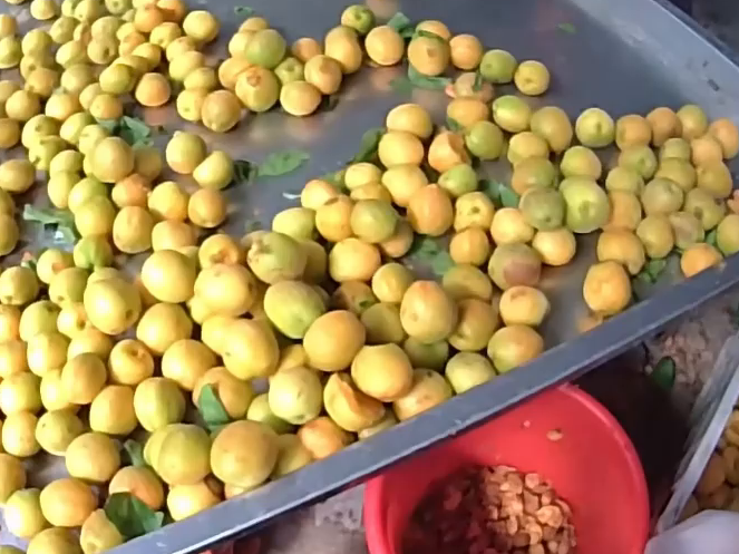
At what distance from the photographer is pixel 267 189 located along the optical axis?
2.376 ft

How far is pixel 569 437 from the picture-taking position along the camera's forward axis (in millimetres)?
767

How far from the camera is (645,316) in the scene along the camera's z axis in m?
0.55

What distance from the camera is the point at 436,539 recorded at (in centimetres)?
84.3

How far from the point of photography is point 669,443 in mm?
985

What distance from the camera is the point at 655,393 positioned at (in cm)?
99.0

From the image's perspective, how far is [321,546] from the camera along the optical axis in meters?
0.89

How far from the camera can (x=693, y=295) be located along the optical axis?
1.851 ft

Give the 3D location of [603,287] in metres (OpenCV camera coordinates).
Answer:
(0.207, 0.007, 0.583)

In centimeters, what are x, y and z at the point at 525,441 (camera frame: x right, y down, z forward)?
(20.9, 21.3, 87.3)

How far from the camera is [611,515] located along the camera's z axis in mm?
703

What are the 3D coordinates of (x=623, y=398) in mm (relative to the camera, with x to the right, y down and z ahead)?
(393, 179, 992)
